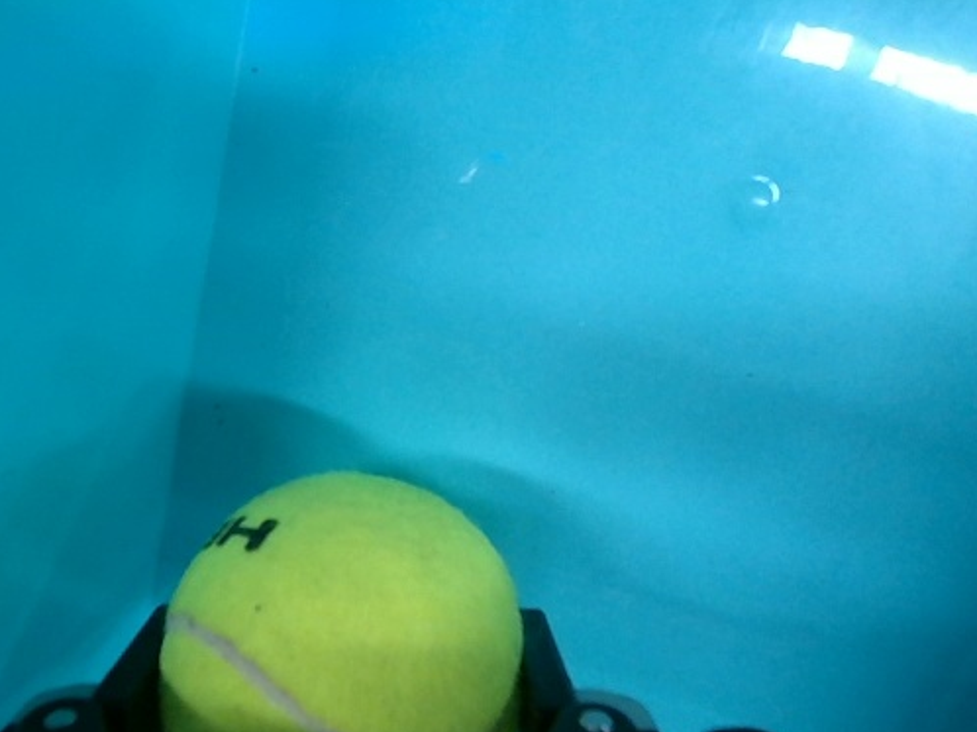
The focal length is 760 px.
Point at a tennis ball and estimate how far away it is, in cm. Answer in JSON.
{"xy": [342, 650], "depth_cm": 11.2}
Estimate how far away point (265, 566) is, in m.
0.121
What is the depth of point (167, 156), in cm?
14.1
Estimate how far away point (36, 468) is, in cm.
13.1
